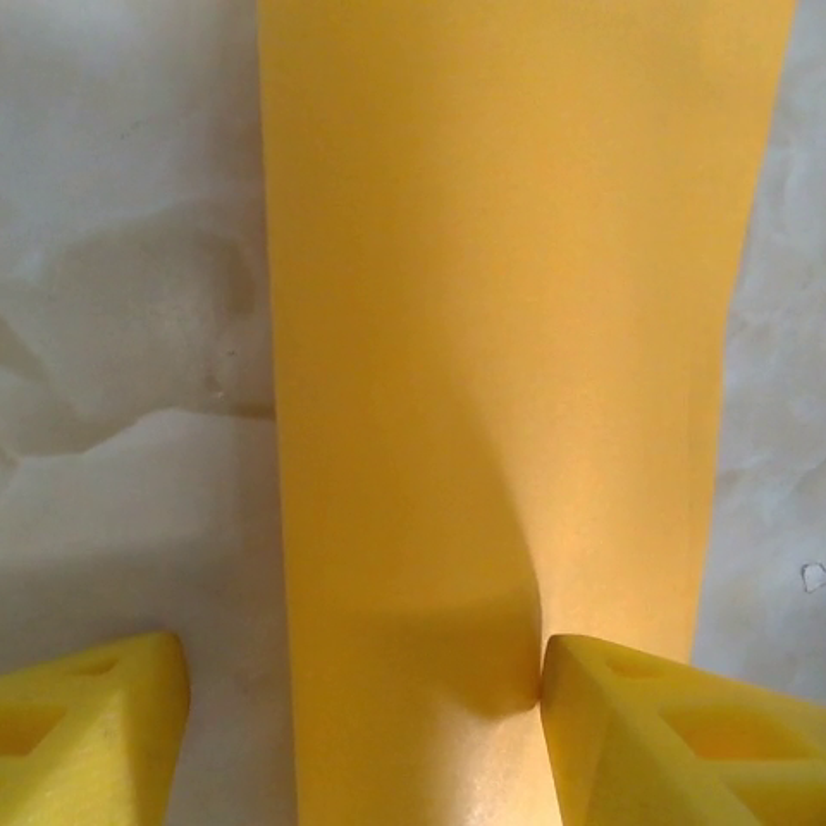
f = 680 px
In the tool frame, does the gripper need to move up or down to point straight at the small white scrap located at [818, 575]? Down
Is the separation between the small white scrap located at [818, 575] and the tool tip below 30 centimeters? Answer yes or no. Yes
